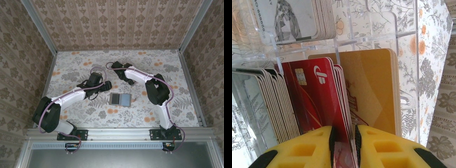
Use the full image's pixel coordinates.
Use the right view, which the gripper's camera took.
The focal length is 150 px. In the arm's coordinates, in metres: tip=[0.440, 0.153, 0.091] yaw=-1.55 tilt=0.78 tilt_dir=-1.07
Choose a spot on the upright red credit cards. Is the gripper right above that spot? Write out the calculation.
Upright red credit cards: pixel (311, 94)
Where the gripper would land: (345, 132)
Error right in the image: about -0.015 m
Error up in the image: about 0.024 m
Image right, in the arm's axes = (cos(yaw), sin(yaw)) = (cos(-1.55), sin(-1.55)) = (0.021, -1.000)
Image up, in the arm's axes = (-sin(yaw), cos(yaw)) = (1.000, 0.021)
Move = error right * image right + error up * image up = -0.015 * (0.021, -1.000) + 0.024 * (1.000, 0.021) = (0.024, 0.016) m
Goal = tip + move = (0.440, 0.153) + (0.024, 0.016) = (0.464, 0.169) m
Distance to move = sqrt(0.024^2 + 0.016^2) = 0.029 m
Lined up (within 0.02 m)? 0.029 >= 0.02, so no
